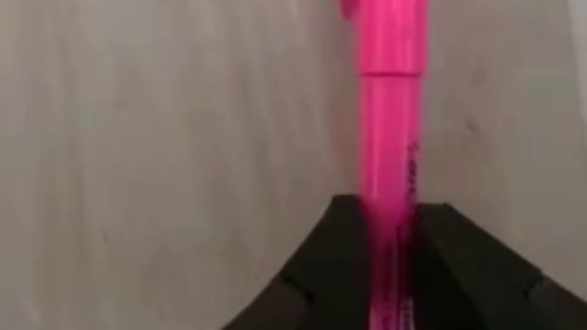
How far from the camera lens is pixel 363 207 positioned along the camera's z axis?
0.328 feet

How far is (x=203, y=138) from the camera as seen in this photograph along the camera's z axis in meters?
0.119

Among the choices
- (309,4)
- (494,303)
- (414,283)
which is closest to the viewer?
(494,303)

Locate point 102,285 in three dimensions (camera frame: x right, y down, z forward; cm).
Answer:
(-3.5, 2.2, 12.2)

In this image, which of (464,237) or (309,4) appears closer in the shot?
(464,237)

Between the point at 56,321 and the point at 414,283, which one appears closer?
the point at 414,283

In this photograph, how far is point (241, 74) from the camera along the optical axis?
0.118m

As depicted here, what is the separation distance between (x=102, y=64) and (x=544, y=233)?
0.088 m

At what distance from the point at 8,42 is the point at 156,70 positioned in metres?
0.027

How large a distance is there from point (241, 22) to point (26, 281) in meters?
0.062

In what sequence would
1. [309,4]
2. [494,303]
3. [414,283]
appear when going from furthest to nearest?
[309,4], [414,283], [494,303]

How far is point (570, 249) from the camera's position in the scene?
0.122 m

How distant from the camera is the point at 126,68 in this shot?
0.387ft

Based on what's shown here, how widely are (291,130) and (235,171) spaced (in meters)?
0.013

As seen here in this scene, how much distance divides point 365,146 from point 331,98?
20 mm

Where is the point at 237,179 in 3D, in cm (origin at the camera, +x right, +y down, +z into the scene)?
(-1.0, 0.3, 12.0)

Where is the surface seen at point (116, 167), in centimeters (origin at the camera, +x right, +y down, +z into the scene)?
(-3.2, 0.0, 12.0)

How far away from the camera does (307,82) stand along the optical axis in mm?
118

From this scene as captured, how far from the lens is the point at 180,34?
0.117m

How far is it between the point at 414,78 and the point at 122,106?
5.4cm

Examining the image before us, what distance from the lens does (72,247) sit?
0.121 m

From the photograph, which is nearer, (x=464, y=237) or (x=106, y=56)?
(x=464, y=237)

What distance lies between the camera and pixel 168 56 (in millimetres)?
118
